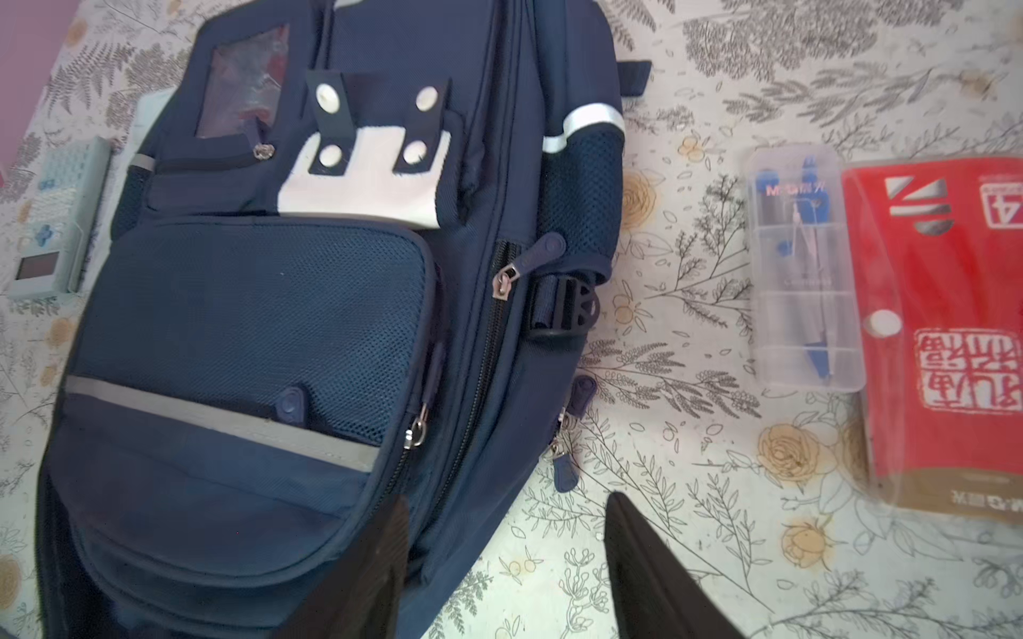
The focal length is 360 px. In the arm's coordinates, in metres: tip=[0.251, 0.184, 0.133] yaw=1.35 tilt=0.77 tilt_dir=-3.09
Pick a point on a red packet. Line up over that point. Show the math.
Red packet: pixel (928, 407)
Where the gripper would land: (554, 462)
Offset right in the image ≈ 0.178 m
Offset up in the image ≈ 0.027 m
Image right, in the arm's axes = (cos(yaw), sin(yaw)) = (cos(1.35), sin(1.35)) = (0.219, 0.976)
Image up, in the arm's axes = (-sin(yaw), cos(yaw)) = (-0.976, 0.219)
Move = offset right × image right + offset up × image up = 0.178 × (0.219, 0.976) + 0.027 × (-0.976, 0.219) = (0.013, 0.180) m
Target = tip + move = (0.251, 0.184) + (0.013, 0.180) = (0.264, 0.364) m
Length of the move = √(0.013² + 0.180²) = 0.180 m
Lined up before the move (within 0.02 m)? 0.180 ≥ 0.02, so no
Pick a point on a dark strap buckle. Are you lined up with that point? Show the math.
Dark strap buckle: pixel (573, 313)
Where the gripper would land: (554, 462)
Offset right in the image ≈ 0.018 m
Offset up in the image ≈ 0.070 m
Image right, in the arm's axes = (cos(yaw), sin(yaw)) = (cos(1.35), sin(1.35)) = (0.219, 0.976)
Image up, in the arm's axes = (-sin(yaw), cos(yaw)) = (-0.976, 0.219)
Move = offset right × image right + offset up × image up = 0.018 × (0.219, 0.976) + 0.070 × (-0.976, 0.219) = (-0.064, 0.033) m
Target = tip + move = (0.251, 0.184) + (-0.064, 0.033) = (0.187, 0.217) m
Length of the move = √((-0.064)² + 0.033²) = 0.072 m
Lined up (within 0.02 m)? 0.072 ≥ 0.02, so no
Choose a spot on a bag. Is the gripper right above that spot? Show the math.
Bag: pixel (317, 360)
Where the gripper would land: (554, 462)
Offset right in the image ≈ -0.100 m
Offset up in the image ≈ 0.048 m
Image right, in the arm's axes = (cos(yaw), sin(yaw)) = (cos(1.35), sin(1.35)) = (0.219, 0.976)
Image up, in the arm's axes = (-sin(yaw), cos(yaw)) = (-0.976, 0.219)
Move = offset right × image right + offset up × image up = -0.100 × (0.219, 0.976) + 0.048 × (-0.976, 0.219) = (-0.069, -0.087) m
Target = tip + move = (0.251, 0.184) + (-0.069, -0.087) = (0.182, 0.097) m
Length of the move = √((-0.069)² + (-0.087)²) = 0.111 m
Lined up (within 0.02 m)? 0.111 ≥ 0.02, so no
